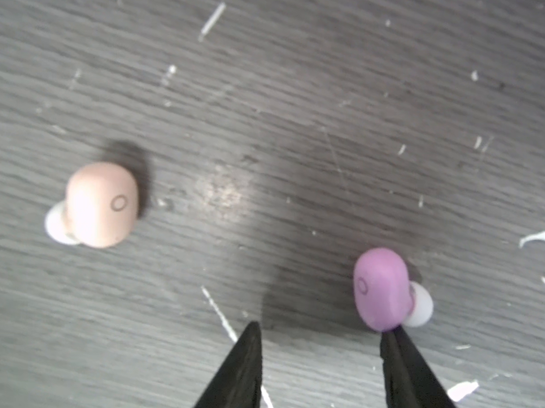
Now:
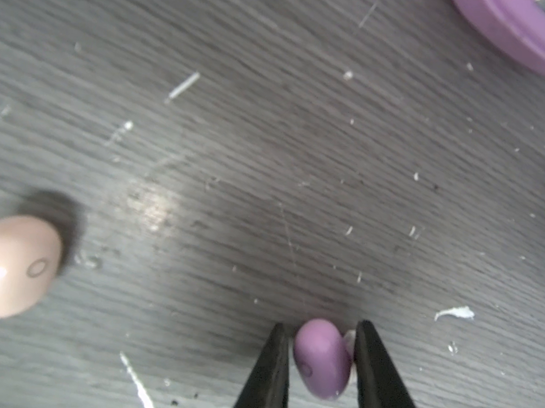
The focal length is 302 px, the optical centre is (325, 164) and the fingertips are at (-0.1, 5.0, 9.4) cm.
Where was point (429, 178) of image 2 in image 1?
[491, 76]
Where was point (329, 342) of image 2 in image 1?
[394, 269]
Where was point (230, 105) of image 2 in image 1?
[259, 31]
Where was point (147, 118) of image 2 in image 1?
[186, 59]
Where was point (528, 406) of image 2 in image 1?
out of view
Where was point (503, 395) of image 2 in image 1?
out of view
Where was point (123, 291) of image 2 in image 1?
[194, 229]
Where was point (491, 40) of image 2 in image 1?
out of view
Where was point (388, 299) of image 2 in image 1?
[459, 224]
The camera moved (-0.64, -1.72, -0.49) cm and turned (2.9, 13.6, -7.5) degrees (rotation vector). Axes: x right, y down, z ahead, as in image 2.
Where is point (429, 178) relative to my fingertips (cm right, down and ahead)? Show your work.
In image 1: (491, 76)
Lens distortion: small, but non-square pixels can throw off triangulation
Estimated depth ≈ 9.5 cm
Right of the camera = (x − centre x) × depth / focal length = (429 − 325) × 9.5 / 302 = 3.3 cm
Down from the camera = (y − centre y) × depth / focal length = (178 − 164) × 9.5 / 302 = 0.4 cm
Offset = (right, down, depth) − fingertips = (3.3, 0.4, 9.5) − (-0.1, 5.0, 9.4) = (3.4, -4.6, 0.1) cm
Would the fingertips close on that exact spot? no
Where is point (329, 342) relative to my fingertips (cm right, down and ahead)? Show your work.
In image 1: (394, 269)
Lens distortion: small, but non-square pixels can throw off triangulation
Estimated depth ≈ 9.3 cm
Right of the camera ≈ 0.2 cm
Down from the camera ≈ 5.1 cm
Offset = (right, down, depth) − fingertips = (0.2, 5.1, 9.3) − (-0.1, 5.0, 9.4) = (0.3, 0.1, -0.1) cm
Would the fingertips close on that exact spot? yes
